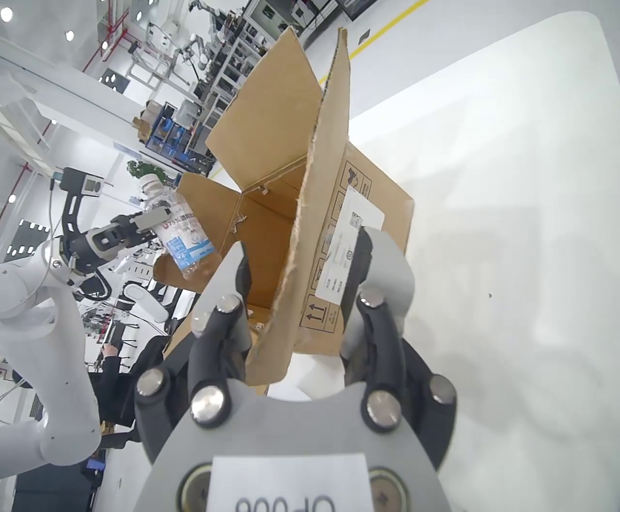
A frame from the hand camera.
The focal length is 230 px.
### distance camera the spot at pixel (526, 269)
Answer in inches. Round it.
Its depth is about 8 in.

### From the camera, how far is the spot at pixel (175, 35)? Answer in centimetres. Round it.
The depth is 459 cm.

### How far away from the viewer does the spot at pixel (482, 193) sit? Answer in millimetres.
Estimated at 270 mm.

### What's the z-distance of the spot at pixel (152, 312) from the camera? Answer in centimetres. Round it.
207 cm, roughly.

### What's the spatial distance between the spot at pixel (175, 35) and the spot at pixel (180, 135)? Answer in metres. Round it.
It comes to 2.06 m.

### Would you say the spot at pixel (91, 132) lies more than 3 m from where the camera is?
yep

